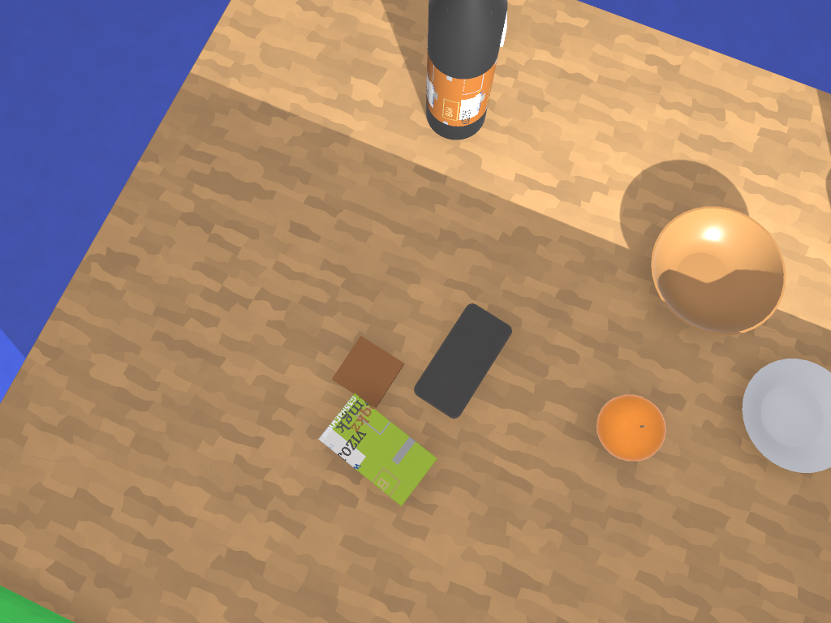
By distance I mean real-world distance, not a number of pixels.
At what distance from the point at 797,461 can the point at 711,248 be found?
0.979 feet

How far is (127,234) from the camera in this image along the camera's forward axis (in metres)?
0.897

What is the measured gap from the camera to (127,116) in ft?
5.815

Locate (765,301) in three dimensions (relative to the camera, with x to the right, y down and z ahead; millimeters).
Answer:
(461, -13, 839)

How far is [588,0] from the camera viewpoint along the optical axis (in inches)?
72.74

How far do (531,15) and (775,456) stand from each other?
0.713m

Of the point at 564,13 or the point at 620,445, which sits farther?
the point at 564,13

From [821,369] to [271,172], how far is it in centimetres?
79.3

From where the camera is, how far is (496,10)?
2.260ft

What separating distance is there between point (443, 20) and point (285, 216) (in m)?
0.350

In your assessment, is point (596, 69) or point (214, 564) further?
point (596, 69)

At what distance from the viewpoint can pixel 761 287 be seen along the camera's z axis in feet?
2.796

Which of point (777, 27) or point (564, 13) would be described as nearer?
point (564, 13)

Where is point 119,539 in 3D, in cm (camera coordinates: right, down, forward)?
(-37.6, 29.0, 80.9)

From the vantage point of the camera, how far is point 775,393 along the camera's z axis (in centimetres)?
84.2

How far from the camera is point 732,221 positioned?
86.0 cm

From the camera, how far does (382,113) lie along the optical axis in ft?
3.070

